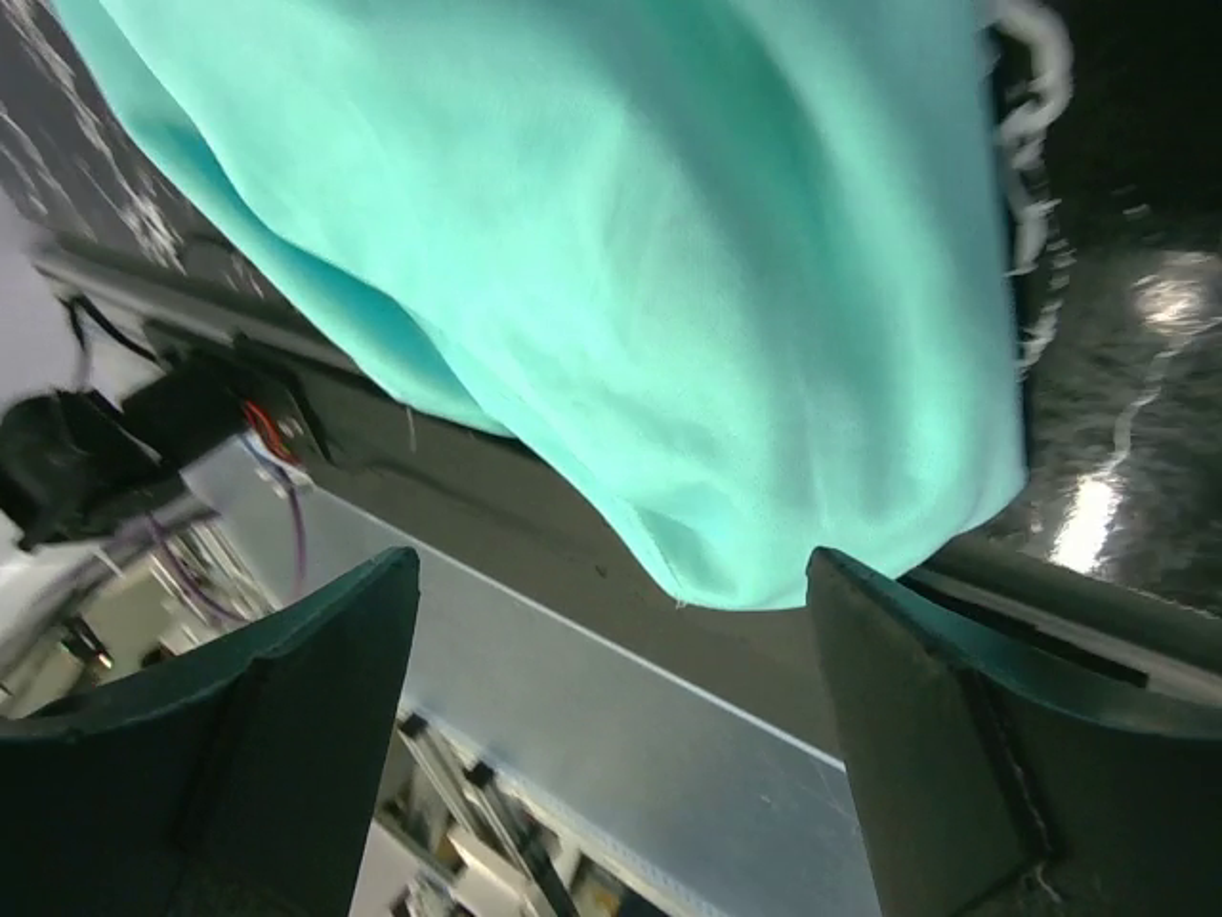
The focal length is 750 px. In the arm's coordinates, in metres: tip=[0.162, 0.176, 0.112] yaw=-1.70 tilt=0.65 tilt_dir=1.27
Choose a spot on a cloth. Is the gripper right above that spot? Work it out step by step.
Cloth: pixel (676, 243)
Where the gripper would land: (754, 411)
Offset right in the picture ~ -0.022 m
Offset up in the picture ~ 0.039 m
Picture right, in the arm's axes = (cos(yaw), sin(yaw)) = (cos(-1.70), sin(-1.70)) = (-0.129, -0.992)
Picture up, in the arm's axes = (-sin(yaw), cos(yaw)) = (0.992, -0.129)
Move = offset right * picture right + offset up * picture up = -0.022 * (-0.129, -0.992) + 0.039 * (0.992, -0.129) = (0.042, 0.017) m
Goal = tip + move = (0.162, 0.176) + (0.042, 0.017) = (0.204, 0.193) m
Length of the move = sqrt(0.042**2 + 0.017**2) = 0.045 m
Lined up (within 0.02 m)? 0.045 >= 0.02, so no
